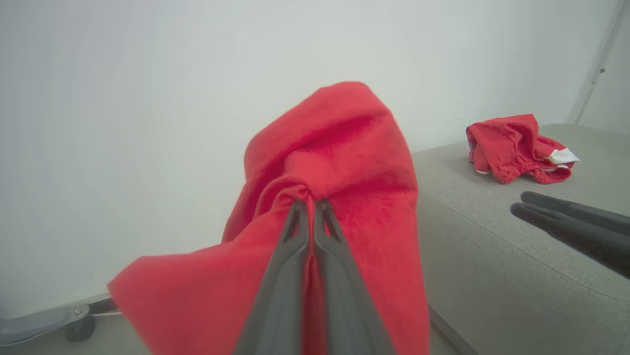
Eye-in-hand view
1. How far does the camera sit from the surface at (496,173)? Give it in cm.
48.7 cm
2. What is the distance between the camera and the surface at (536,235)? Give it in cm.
38.3 cm
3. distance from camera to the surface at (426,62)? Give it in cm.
75.4 cm
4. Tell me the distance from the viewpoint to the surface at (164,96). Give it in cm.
50.1 cm
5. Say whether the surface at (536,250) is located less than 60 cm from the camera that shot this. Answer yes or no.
yes
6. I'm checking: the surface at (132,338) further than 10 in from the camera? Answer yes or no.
yes
